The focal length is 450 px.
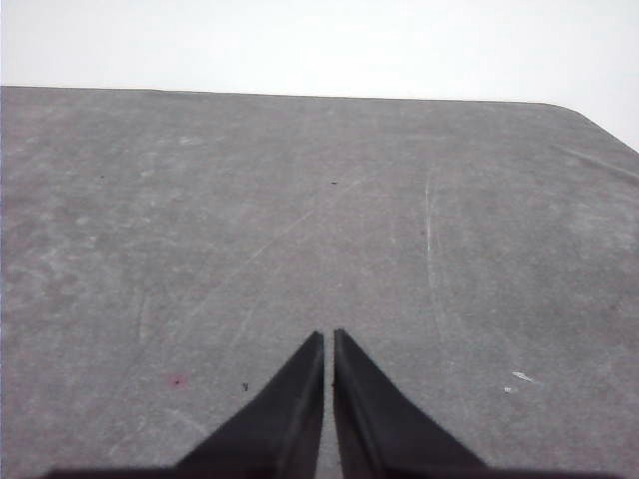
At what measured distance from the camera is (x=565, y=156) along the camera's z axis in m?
0.545

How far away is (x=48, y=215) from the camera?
38.2cm

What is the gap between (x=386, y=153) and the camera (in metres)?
0.527

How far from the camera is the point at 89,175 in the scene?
44.5 centimetres

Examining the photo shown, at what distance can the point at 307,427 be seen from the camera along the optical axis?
0.085 m

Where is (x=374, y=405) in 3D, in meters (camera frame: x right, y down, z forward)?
(0.009, 0.031, 0.084)

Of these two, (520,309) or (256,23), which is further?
(256,23)

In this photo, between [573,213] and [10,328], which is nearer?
[10,328]

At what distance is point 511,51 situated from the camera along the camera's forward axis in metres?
0.672

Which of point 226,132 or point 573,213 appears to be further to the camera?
point 226,132

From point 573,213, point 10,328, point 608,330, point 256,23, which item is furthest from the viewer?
point 256,23

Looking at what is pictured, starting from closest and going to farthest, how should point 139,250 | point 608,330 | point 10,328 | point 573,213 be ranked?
point 10,328
point 608,330
point 139,250
point 573,213

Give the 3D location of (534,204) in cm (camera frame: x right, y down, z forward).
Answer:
(20.1, -3.3, 44.1)

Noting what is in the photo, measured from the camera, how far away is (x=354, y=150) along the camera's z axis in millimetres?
532

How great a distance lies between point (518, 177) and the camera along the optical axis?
0.491m

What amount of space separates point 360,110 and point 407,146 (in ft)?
0.460

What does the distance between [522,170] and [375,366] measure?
18.37 inches

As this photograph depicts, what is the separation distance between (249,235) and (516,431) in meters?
0.236

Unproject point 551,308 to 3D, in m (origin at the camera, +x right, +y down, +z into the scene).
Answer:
(0.154, 0.049, 0.313)

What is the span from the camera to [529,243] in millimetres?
381

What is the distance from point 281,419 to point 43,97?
71.9 centimetres

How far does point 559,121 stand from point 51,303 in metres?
0.662

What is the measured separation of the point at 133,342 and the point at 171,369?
0.034m
